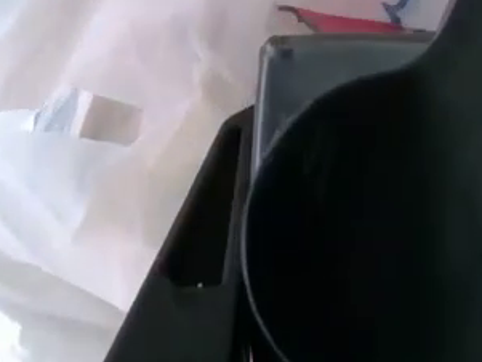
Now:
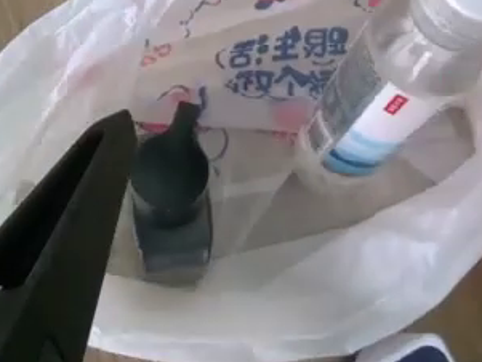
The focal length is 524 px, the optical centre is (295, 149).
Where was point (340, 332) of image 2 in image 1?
out of view
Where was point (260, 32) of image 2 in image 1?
out of view
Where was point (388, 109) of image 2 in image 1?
out of view
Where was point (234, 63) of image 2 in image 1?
out of view
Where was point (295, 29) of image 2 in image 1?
out of view
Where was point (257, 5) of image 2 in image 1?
out of view
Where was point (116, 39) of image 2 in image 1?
out of view
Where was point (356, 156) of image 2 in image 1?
out of view
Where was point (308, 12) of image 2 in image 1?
out of view
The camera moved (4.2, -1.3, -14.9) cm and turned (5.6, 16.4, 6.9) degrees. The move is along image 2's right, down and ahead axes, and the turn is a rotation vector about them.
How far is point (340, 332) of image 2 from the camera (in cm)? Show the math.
In image 1: out of view, so can't triangulate
Depth by eye: about 29.0 cm
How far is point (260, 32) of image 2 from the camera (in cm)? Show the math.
In image 1: out of view, so can't triangulate
Depth by eye: about 35.4 cm
